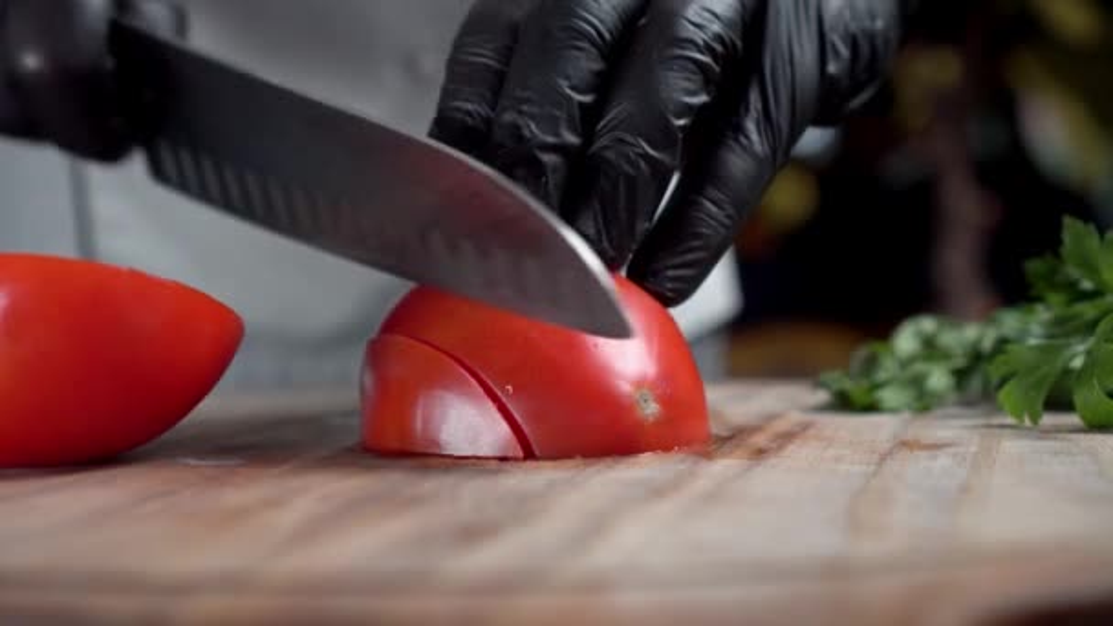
### Find the true width of the chef's knife at [357, 185]. Measure in meters.
0.043 m.

### What size is the red tomato at [526, 383] along its longest edge? Measure in meters.
0.080 m.

### The green leaf at [1029, 376] is how far from the chef's knife at [357, 185]? Measure in meters.
0.177 m.

